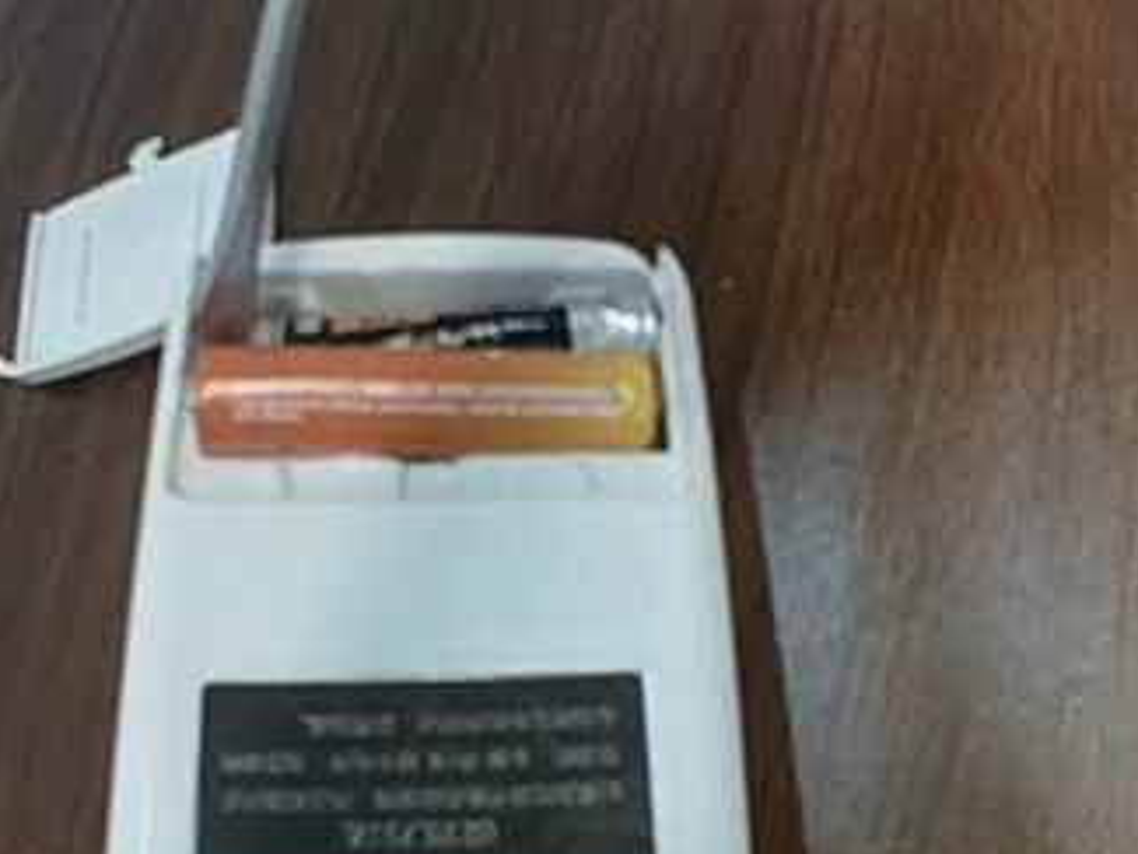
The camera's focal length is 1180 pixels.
The actual length of the orange battery @ <278, 404> is close to 43 millimetres.
